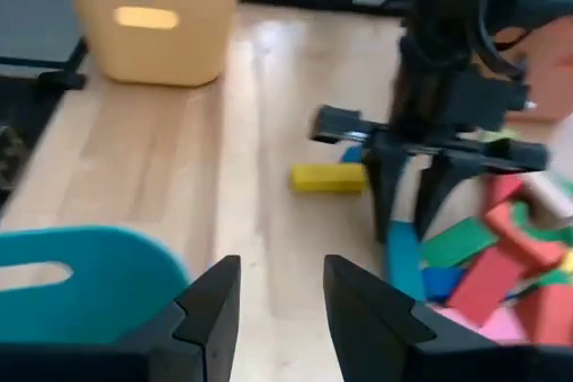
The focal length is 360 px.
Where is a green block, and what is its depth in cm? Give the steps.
Position in the image: (467, 237)
Endpoints: (427, 261), (487, 227)
Apparent span = √((487 - 427)² + (261 - 227)²) = 69 px
True span ≈ 6.2 cm
Distance from the camera = focal length × true span / apparent span = 360 × 6.2 / 69 = 32.3 cm
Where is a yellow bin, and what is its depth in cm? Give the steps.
Position in the image: (158, 40)
Endpoints: (88, 43), (226, 43)
Apparent span = 226 - 88 = 138 px
True span ≈ 15.5 cm
Distance from the camera = focal length × true span / apparent span = 360 × 15.5 / 138 = 40.4 cm
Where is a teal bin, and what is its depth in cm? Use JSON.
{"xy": [127, 280], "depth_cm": 18.9}
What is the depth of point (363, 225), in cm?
33.8
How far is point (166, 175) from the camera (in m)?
0.357
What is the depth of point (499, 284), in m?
0.275
